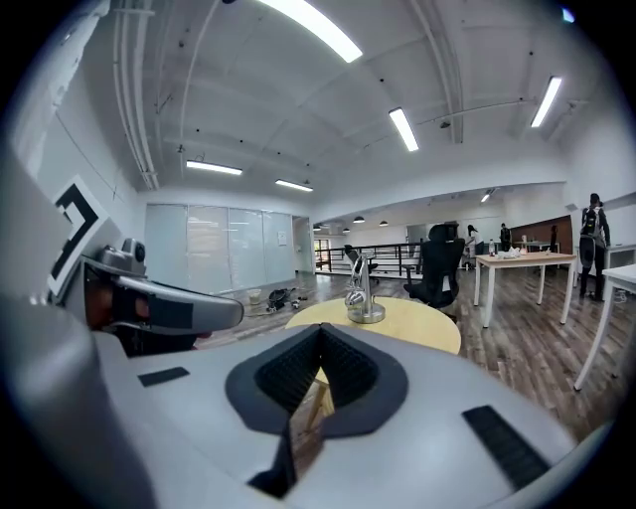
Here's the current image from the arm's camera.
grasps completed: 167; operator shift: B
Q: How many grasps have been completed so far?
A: 167 grasps
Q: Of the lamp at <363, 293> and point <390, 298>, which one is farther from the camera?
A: point <390, 298>
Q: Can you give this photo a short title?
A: Robot gripper's view of a bright workspace
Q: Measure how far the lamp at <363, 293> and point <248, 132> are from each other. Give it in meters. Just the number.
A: 4.1
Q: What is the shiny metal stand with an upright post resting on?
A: The round yellow table
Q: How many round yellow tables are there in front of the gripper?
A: One
